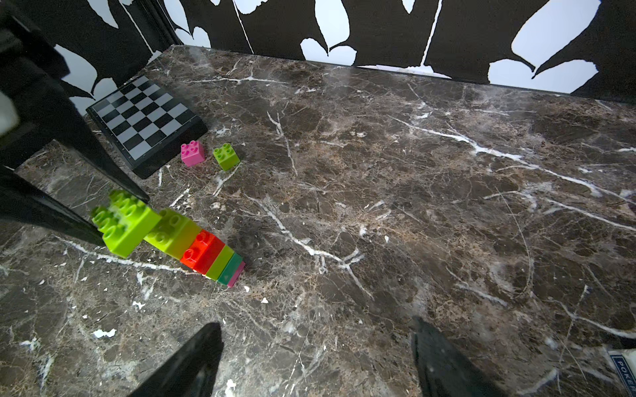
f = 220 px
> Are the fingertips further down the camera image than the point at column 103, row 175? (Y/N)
Y.
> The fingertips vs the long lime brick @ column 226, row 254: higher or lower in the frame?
The fingertips are lower in the frame.
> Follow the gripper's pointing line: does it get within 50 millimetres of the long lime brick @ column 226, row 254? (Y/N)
N.
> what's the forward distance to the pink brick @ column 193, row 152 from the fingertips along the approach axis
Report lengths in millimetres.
314 millimetres ahead.
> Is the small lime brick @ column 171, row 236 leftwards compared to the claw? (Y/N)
Y.
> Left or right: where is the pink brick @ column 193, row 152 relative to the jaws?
Left, that's it.
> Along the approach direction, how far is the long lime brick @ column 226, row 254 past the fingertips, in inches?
Approx. 4.7 inches.
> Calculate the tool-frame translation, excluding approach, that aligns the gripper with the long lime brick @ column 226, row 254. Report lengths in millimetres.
Move the gripper 93 millimetres to the left and 57 millimetres down.
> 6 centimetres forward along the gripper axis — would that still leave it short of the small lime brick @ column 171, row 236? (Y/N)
Y.
